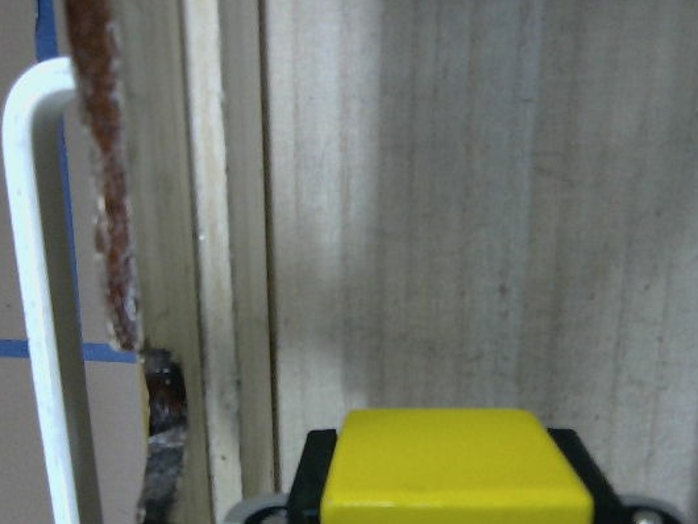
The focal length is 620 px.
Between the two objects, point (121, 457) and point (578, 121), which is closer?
point (578, 121)

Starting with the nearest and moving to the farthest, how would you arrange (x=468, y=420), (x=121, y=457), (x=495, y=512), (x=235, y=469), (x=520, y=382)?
(x=495, y=512), (x=468, y=420), (x=235, y=469), (x=520, y=382), (x=121, y=457)

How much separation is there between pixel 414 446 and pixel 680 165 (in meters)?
0.11

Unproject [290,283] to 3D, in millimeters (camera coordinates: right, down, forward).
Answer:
(-17, 6, 184)

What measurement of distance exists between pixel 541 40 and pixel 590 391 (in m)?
0.10

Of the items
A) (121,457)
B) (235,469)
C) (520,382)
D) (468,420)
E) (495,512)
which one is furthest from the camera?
(121,457)

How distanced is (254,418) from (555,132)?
114 mm

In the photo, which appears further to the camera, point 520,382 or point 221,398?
point 520,382

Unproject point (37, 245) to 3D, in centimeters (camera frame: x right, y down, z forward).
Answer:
(-7.3, -0.4, 14.9)

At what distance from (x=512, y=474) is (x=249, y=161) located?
0.319ft

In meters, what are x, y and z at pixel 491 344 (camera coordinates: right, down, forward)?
(0.043, 0.025, 0.185)

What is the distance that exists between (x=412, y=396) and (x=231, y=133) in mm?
98

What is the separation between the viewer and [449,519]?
10.7 centimetres

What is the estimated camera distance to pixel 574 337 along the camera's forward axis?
18.2 centimetres

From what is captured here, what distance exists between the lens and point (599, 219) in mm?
172

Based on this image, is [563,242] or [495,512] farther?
[563,242]

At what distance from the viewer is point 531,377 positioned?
18.6 cm

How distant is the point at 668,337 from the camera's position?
0.589 ft

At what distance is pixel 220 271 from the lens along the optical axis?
14.6cm

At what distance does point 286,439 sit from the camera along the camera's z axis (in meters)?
0.20

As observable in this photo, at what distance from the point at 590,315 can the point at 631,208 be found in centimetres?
3.3

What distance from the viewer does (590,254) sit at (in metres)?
0.17

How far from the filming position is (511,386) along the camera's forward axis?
0.615 feet
